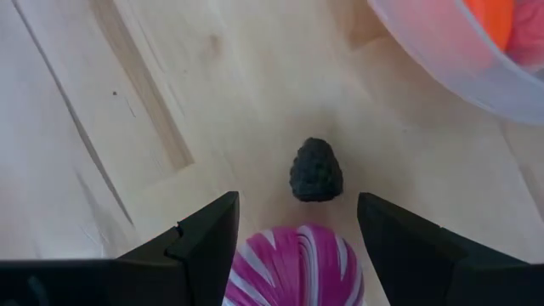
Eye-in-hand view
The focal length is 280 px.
Operator: how far do my fingers have to go to hit the striped ball, each way
Answer in millimeters. Number only. Positive means left and up and forward.
Robot: +2, -17, -17
